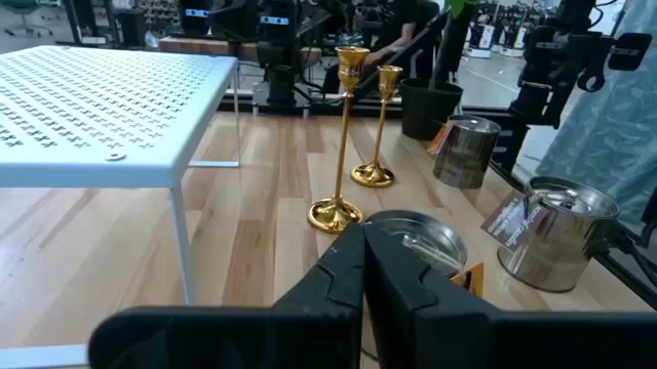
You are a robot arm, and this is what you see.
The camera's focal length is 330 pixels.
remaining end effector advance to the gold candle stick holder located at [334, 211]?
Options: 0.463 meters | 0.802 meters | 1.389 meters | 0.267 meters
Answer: 0.267 meters
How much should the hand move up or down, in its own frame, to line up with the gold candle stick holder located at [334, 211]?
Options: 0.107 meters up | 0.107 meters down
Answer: 0.107 meters down
